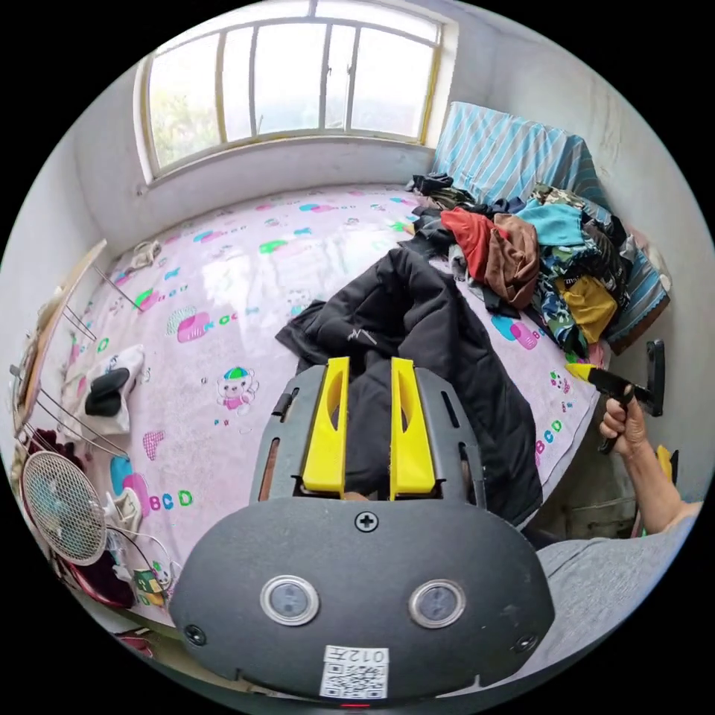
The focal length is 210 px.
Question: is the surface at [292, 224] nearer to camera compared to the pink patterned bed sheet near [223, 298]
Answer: no

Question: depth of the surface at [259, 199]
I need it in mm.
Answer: Maybe 1003 mm.

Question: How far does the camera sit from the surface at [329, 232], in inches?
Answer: Its depth is about 29.8 in.

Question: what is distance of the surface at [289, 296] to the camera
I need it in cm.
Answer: Looks like 54.8 cm.

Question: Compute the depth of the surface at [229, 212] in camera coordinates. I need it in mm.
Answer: I'd say 901 mm.

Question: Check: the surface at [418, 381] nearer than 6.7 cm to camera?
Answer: no

